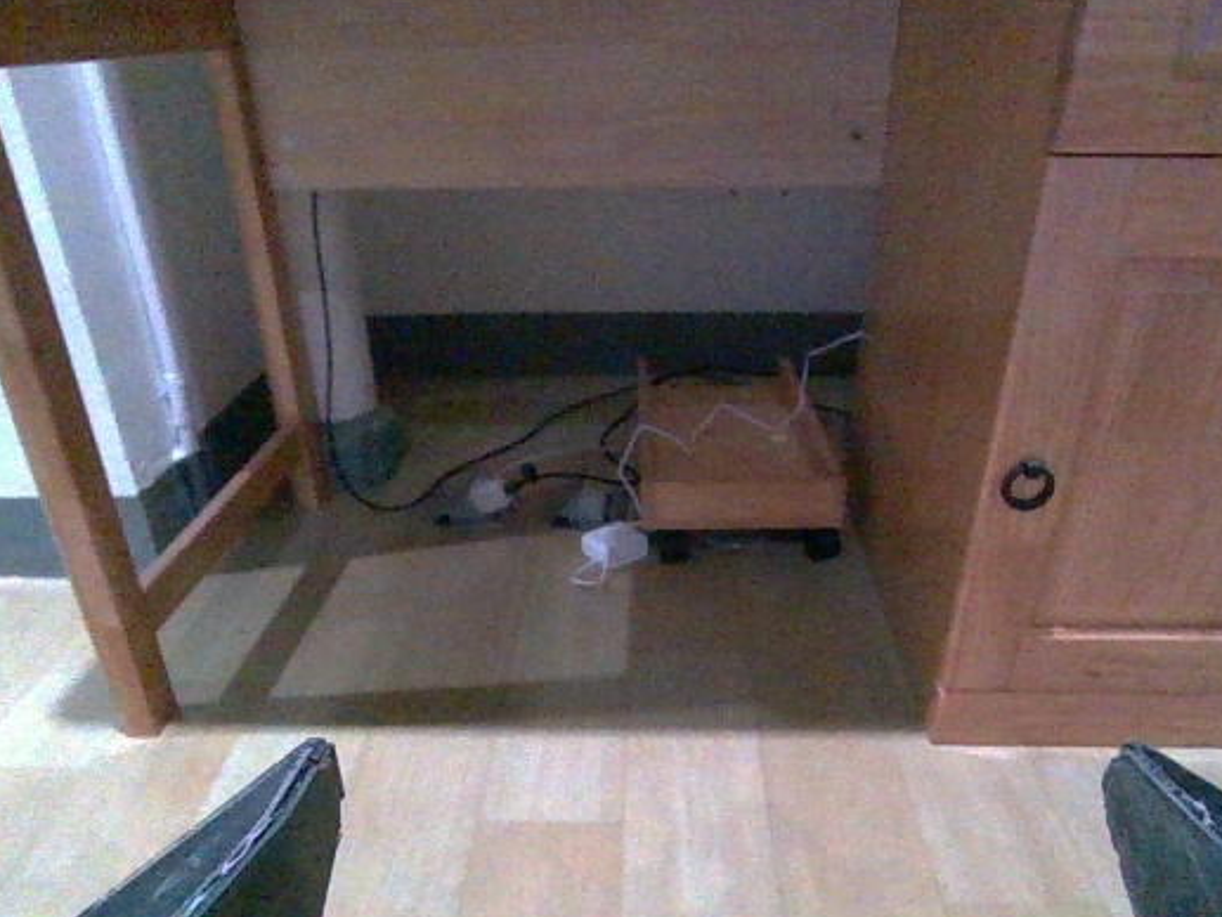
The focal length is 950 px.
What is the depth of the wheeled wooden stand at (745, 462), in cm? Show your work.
Actual span: about 26.3 cm
Endpoints: (637, 462), (837, 462)
Apparent span = 837 - 637 = 200 px
Depth = focal length * actual span / apparent span = 950 * 26.3 / 200 = 124.9 cm
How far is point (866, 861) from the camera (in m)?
0.791
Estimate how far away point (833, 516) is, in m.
1.192
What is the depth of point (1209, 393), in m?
0.727
